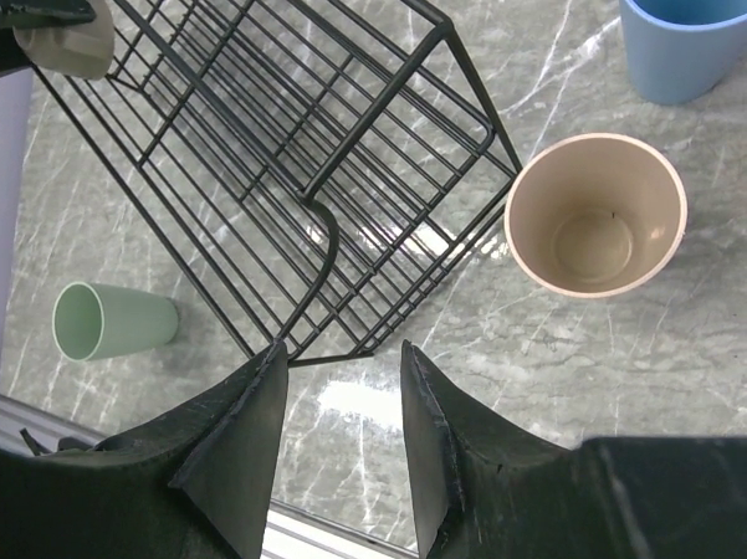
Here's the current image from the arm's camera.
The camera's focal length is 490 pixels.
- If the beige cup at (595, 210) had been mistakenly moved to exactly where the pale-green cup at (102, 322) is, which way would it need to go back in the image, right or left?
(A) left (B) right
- (B) right
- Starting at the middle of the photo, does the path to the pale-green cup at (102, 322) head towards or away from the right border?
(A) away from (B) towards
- (A) away from
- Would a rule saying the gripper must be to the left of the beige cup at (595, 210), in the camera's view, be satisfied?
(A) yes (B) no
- (A) yes
